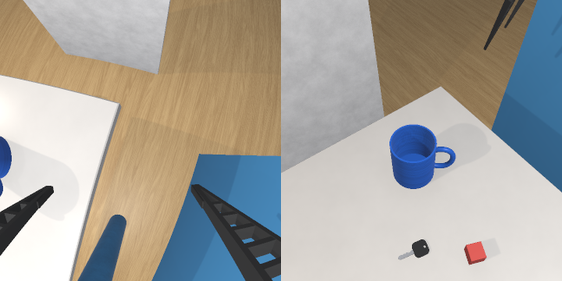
How far into the scene is the surface at (175, 36), counting from the camera? A rough figure will do. Reply in plain English.
Looks like 97 cm.
How far into the scene is the surface at (75, 113), counting from the camera? A rough figure will do. Reply in plain English.
Looks like 28 cm.
How far into the scene is the surface at (8, 200), counting from the camera? A rough figure will do. Reply in plain English.
Looks like 28 cm.
How far into the scene is the surface at (182, 219), counting from the camera? A rough figure will do. Reply in plain English.
Looks like 82 cm.
